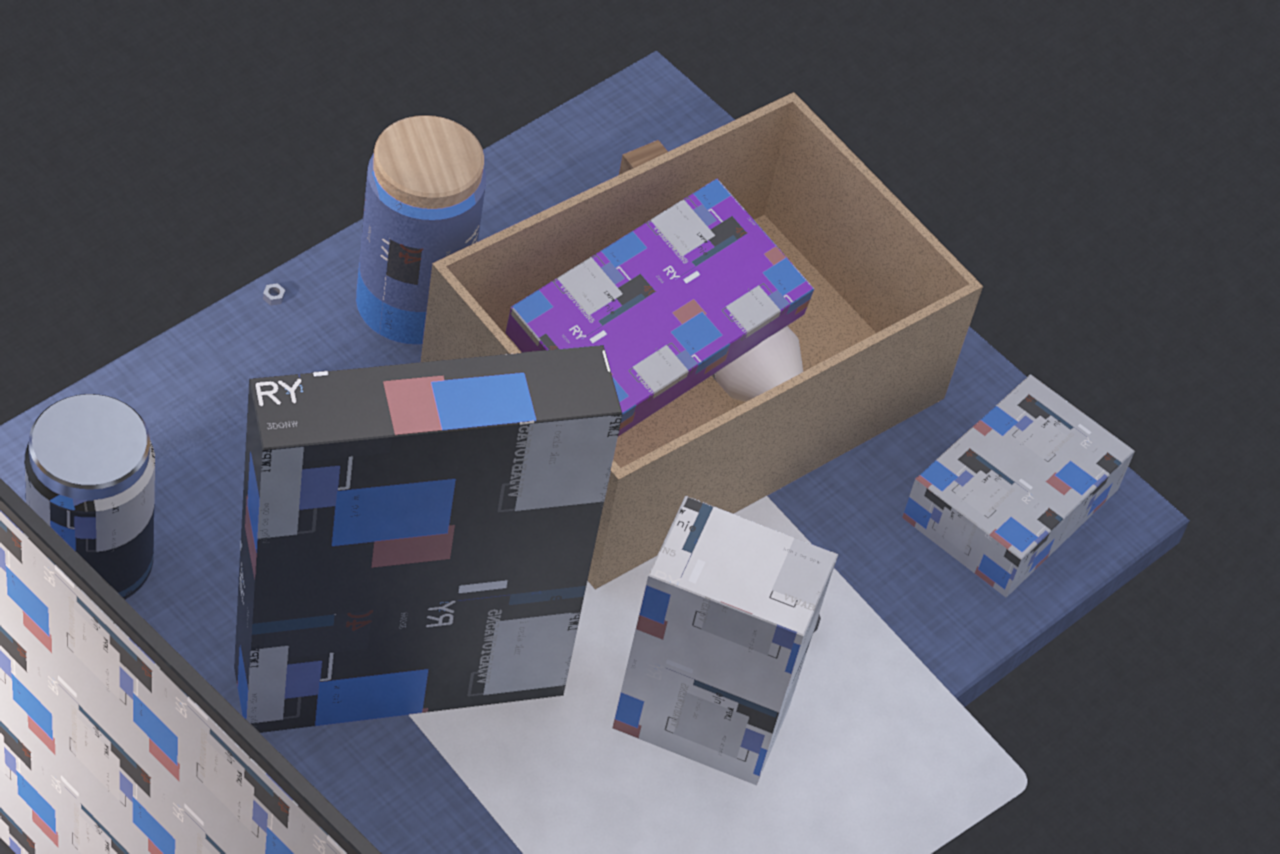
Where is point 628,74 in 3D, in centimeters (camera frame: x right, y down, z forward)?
(-0.8, -25.8, 226.0)

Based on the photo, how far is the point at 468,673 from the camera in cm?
187.7

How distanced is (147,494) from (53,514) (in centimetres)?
5.7

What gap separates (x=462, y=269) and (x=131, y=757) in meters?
0.600

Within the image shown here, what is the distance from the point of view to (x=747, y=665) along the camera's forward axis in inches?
71.36

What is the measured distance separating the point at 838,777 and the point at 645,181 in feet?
1.383

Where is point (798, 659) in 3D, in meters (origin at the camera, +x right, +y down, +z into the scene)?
(0.093, 0.137, 1.817)

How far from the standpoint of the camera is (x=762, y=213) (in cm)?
218.6

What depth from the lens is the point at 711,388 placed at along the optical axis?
2.087 meters

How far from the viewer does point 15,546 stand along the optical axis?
1421 millimetres

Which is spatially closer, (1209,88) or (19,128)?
(19,128)

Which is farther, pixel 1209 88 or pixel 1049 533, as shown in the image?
pixel 1209 88

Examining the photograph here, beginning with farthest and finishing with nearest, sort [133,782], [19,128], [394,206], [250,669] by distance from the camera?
1. [19,128]
2. [394,206]
3. [250,669]
4. [133,782]

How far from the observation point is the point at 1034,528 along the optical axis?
6.553 feet

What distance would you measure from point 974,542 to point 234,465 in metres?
0.483

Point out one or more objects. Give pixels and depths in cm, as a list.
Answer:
- box [1017, 485]: 201.7 cm

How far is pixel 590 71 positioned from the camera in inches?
123.42

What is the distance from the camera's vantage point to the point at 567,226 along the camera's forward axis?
202.8 centimetres
